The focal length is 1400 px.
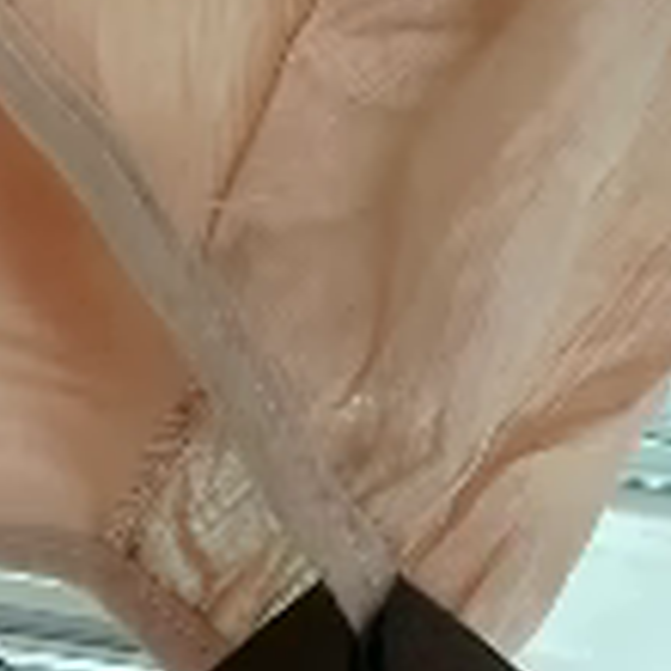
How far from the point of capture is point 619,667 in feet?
1.485

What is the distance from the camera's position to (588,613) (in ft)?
1.458

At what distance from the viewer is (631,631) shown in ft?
1.466

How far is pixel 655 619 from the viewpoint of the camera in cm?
44.5
